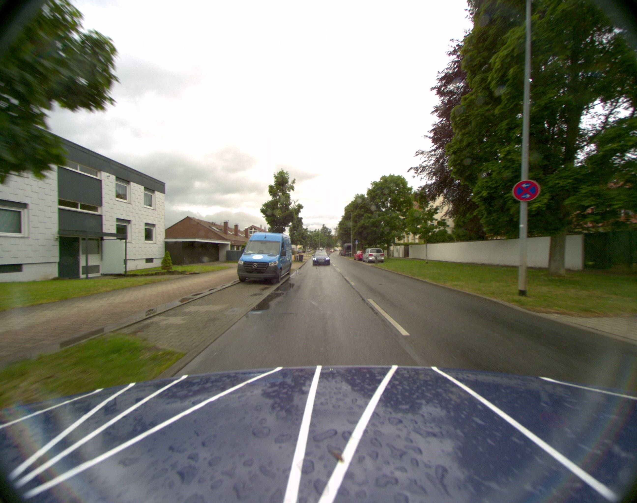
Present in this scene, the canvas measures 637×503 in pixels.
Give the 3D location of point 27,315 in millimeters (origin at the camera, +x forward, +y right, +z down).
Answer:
(5443, -7114, 1500)

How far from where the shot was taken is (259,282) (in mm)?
11954

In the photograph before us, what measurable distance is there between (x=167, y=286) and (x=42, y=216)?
24.2ft

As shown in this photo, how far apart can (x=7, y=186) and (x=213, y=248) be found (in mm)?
24088

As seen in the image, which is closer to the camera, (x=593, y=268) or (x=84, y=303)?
(x=84, y=303)

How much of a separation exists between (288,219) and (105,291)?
10319mm

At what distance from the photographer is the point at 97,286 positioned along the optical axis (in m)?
8.92

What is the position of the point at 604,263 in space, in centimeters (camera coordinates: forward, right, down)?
(1082, 1377, 45)

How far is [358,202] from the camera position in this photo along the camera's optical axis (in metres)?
29.4

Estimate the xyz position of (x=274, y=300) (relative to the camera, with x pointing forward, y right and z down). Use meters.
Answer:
(7.84, -1.59, 1.61)

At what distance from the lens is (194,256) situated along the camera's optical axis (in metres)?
21.0

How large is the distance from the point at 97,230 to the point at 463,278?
20.7 metres

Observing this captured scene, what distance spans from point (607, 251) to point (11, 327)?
21.0 meters

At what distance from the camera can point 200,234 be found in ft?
105

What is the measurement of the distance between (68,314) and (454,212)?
22989 millimetres

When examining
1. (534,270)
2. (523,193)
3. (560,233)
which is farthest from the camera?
(534,270)

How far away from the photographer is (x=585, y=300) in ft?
20.3

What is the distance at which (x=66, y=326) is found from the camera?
4.67m

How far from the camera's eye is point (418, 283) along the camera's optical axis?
10.7 m

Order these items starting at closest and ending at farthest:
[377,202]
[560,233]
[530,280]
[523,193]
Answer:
[523,193]
[560,233]
[530,280]
[377,202]

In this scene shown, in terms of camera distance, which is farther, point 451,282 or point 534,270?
point 534,270

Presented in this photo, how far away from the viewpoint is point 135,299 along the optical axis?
23.9ft

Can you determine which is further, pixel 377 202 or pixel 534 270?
pixel 377 202
